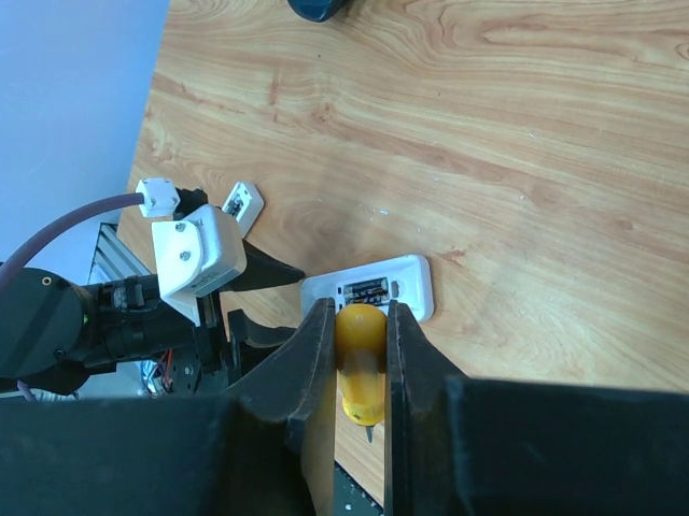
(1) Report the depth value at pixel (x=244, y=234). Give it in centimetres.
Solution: 50.6
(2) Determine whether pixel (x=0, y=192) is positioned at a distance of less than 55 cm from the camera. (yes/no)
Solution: no
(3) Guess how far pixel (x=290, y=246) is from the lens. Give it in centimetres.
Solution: 45.6
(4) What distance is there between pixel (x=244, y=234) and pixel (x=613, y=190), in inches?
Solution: 14.2
